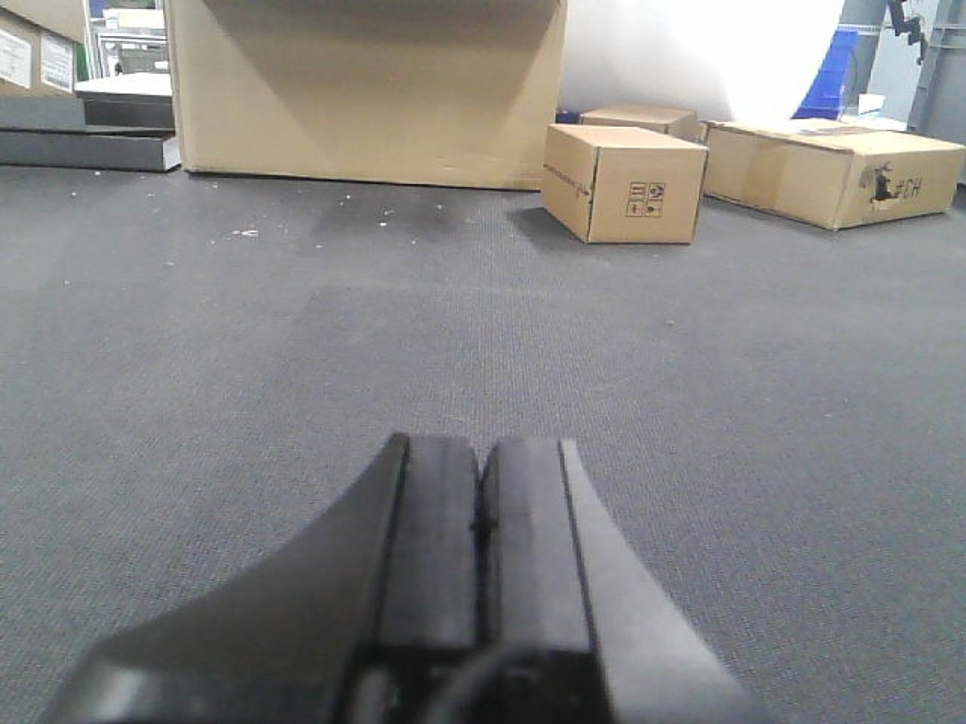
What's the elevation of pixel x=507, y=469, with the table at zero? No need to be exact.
0.14 m
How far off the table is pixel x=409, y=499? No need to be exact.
0.14 m
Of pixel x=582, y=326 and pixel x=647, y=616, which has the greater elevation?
pixel x=647, y=616
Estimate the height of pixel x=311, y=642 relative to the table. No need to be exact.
0.15 m
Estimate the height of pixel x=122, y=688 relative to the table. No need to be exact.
0.15 m
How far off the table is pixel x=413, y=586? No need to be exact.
0.15 m
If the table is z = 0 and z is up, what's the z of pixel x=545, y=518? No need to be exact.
0.14 m
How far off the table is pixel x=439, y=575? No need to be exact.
0.15 m
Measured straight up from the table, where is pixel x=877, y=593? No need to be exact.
0.00 m
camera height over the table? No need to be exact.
0.20 m
